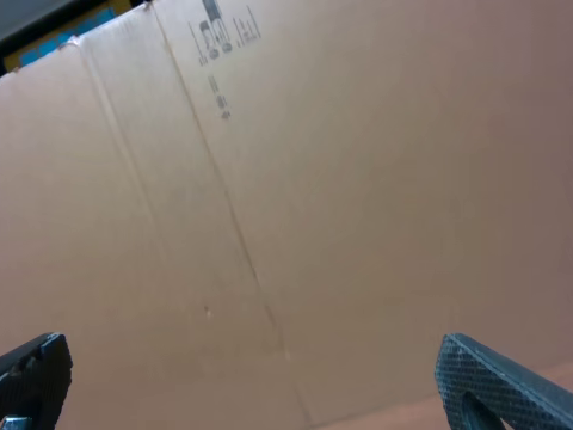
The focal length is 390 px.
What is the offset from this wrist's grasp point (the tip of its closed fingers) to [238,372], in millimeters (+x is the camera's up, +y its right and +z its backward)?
(-227, -72, -546)

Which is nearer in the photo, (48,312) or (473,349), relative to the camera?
(473,349)

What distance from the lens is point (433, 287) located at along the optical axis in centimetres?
61.2

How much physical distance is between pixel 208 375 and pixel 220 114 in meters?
0.438

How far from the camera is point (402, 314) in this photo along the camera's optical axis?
617 millimetres

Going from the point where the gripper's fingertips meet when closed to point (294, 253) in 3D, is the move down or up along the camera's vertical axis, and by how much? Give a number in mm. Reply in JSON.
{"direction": "down", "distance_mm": 28}

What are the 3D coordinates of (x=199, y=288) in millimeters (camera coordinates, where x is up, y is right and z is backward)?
(-124, -146, -641)

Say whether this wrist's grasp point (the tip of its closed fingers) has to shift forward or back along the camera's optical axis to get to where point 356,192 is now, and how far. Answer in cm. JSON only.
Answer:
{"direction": "forward", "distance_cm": 52.3}

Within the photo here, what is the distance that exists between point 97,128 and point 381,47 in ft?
1.597

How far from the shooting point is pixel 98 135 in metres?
0.644

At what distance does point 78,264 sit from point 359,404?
0.530m

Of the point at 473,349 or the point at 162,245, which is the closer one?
the point at 473,349

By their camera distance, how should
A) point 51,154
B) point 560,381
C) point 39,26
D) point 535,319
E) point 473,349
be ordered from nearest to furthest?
point 473,349, point 560,381, point 535,319, point 51,154, point 39,26

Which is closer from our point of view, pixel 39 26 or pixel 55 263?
pixel 55 263

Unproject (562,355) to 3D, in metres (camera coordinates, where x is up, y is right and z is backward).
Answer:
(-0.203, 0.397, -0.598)

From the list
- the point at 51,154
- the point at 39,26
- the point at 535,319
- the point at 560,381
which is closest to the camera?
the point at 560,381

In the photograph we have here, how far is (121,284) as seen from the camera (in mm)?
651

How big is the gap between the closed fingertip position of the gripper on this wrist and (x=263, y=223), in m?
0.537

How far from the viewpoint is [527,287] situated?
601 millimetres

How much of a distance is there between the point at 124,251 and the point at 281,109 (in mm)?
358

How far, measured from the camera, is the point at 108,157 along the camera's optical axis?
2.113ft

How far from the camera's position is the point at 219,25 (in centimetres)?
62.4

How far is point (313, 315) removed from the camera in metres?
0.628

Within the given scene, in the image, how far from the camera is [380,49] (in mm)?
608

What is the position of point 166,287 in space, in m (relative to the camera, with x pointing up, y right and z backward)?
(-0.124, -0.206, -0.645)

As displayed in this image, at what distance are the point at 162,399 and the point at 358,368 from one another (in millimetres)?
337

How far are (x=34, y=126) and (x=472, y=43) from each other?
73.5 cm
